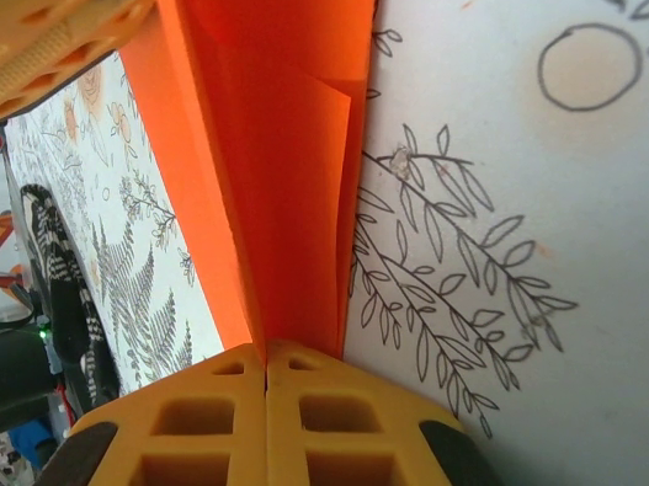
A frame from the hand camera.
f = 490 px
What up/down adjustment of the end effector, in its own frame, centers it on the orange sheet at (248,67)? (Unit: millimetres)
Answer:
Up 56 mm
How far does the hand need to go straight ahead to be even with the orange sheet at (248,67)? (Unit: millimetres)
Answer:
Roughly 6 mm
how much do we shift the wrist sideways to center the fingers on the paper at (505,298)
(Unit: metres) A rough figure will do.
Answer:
Right 0.03 m
